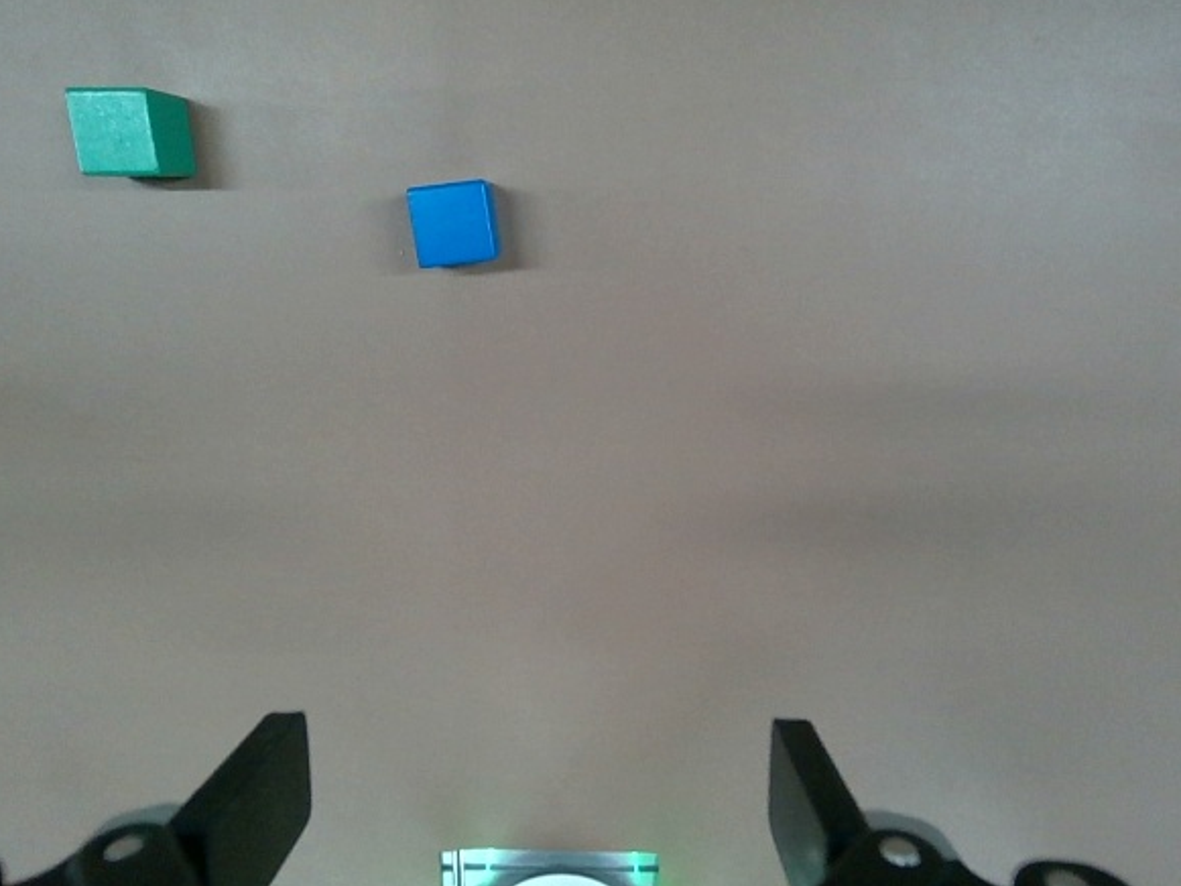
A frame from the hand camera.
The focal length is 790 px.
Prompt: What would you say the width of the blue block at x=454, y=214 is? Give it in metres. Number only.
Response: 0.052

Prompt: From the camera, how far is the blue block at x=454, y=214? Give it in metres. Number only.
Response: 0.479

